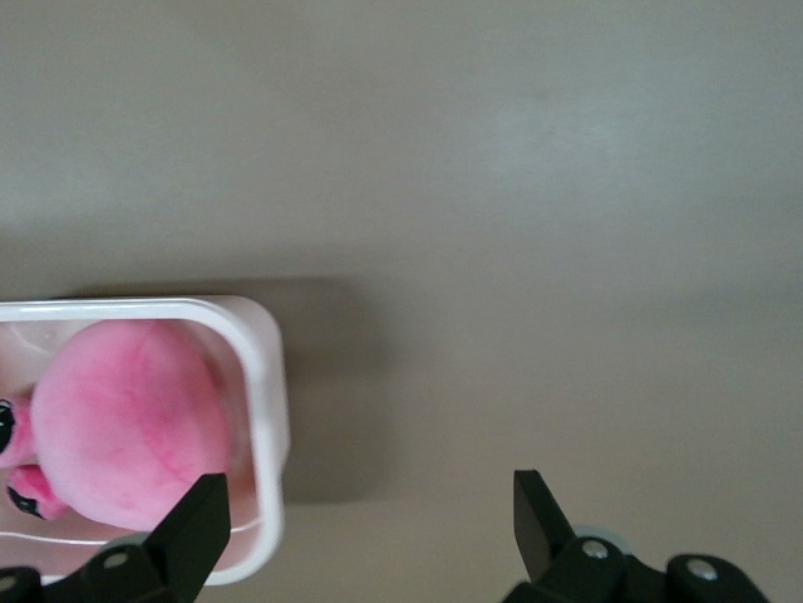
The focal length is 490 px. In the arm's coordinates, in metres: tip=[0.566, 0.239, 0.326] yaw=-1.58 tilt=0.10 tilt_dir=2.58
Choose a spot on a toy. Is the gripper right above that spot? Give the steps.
Toy: at (132, 415)
Spot straight below the gripper: (406, 300)
Offset right in the image ~ -0.203 m
Offset up in the image ~ -0.061 m
Image right, in the arm's axes = (cos(yaw), sin(yaw)) = (cos(-1.58), sin(-1.58)) = (-0.009, -1.000)
Image up, in the arm's axes = (-sin(yaw), cos(yaw)) = (1.000, -0.009)
Move = offset right * image right + offset up * image up = -0.203 * (-0.009, -1.000) + (-0.061) * (1.000, -0.009) = (-0.059, 0.204) m
New position = tip + move = (0.566, 0.239) + (-0.059, 0.204) = (0.507, 0.443) m
Length of the move = sqrt((-0.059)**2 + 0.204**2) = 0.212 m
Lined up (within 0.02 m)? 0.212 >= 0.02, so no
